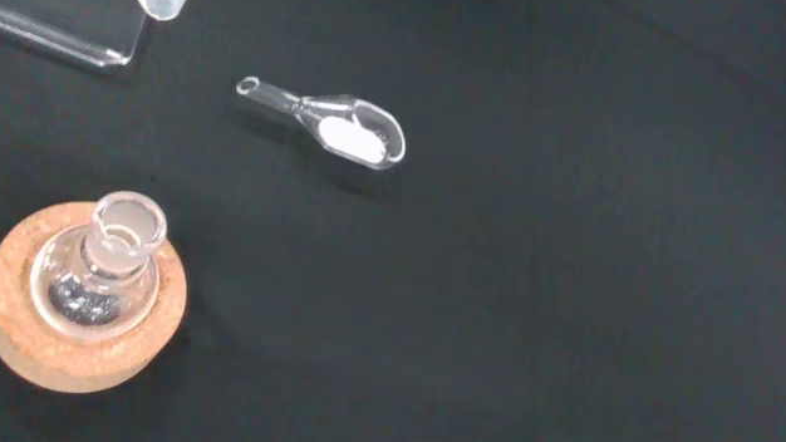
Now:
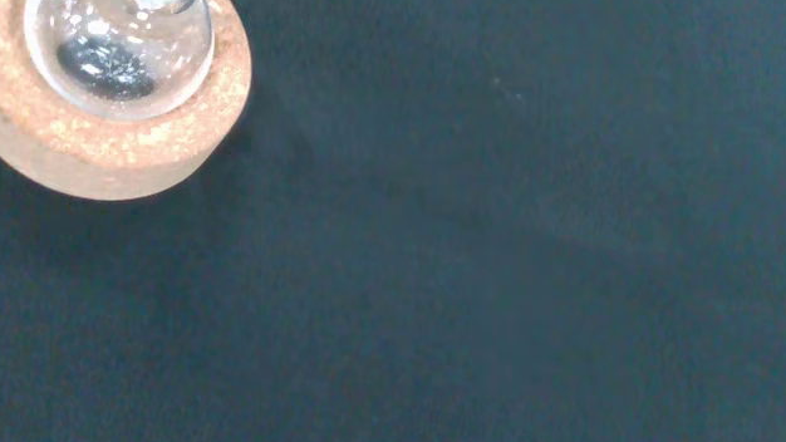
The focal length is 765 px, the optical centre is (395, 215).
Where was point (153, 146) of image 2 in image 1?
[113, 358]
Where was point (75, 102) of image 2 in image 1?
[63, 331]
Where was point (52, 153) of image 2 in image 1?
[45, 368]
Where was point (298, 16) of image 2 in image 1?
[228, 240]
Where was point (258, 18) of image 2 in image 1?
[198, 244]
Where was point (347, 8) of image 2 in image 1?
[266, 229]
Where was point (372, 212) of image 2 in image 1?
[279, 385]
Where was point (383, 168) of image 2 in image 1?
[290, 350]
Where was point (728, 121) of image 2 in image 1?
[582, 288]
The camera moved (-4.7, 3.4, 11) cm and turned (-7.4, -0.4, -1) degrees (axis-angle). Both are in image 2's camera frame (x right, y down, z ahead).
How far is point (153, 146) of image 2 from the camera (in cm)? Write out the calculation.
In image 1: (113, 358)
Lens distortion: small
Without the rotation = (113, 358) rotated by (7.4, 0.4, 1) degrees = (122, 253)
Shift in y = 253 - 146 = 107 px
Pixels from centre = 253 - 215 = 38 px
Depth = (focal length * move down - pixels from centre * move ahead) / shift = (765 * 3.4 - 38 * 11) / 107 = (2601 - 418) / 107 = 2183 / 107 = 20.4 cm
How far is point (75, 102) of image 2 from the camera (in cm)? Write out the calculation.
In image 1: (63, 331)
Lens distortion: small
Without the rotation = (63, 331) rotated by (7.4, 0.4, 1) degrees = (72, 225)
Shift in y = 225 - 102 = 123 px
Pixels from centre = 225 - 215 = 10 px
Depth = (focal length * move down - pixels from centre * move ahead) / shift = (765 * 3.4 - 10 * 11) / 123 = (2601 - 110) / 123 = 2491 / 123 = 20.3 cm
